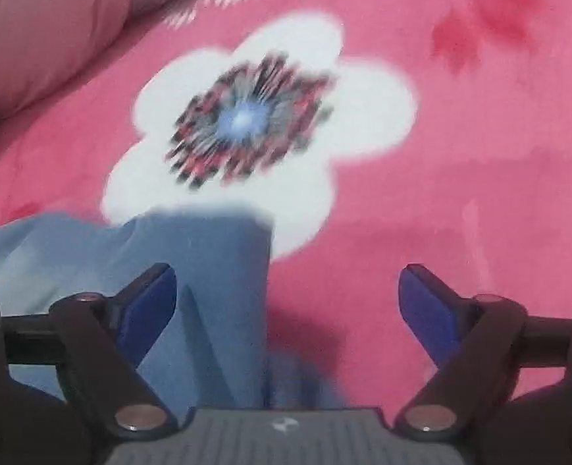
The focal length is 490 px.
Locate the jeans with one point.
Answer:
(145, 254)

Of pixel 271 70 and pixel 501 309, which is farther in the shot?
pixel 271 70

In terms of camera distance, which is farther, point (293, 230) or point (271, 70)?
point (271, 70)

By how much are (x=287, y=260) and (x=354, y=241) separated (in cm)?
3.6

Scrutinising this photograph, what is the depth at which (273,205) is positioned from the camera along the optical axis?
0.918ft

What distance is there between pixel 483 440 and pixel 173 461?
0.039m

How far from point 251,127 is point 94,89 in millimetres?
218

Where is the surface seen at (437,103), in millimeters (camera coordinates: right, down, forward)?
(91, -75, 277)

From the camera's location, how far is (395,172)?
10.21 inches

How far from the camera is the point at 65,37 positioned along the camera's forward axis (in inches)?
17.05

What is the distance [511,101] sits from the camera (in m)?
0.255

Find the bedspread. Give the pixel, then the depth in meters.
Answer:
(540,149), 0.232 meters

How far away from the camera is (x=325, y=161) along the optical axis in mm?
284

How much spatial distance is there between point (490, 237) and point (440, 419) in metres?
0.175

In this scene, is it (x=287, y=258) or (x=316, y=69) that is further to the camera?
(x=316, y=69)

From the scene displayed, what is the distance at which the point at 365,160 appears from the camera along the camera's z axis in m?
0.272

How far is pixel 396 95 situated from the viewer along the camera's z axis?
293mm

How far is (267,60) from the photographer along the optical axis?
0.368 m

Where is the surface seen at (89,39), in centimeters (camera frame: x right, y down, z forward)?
(-20.5, -19.4, 45.2)
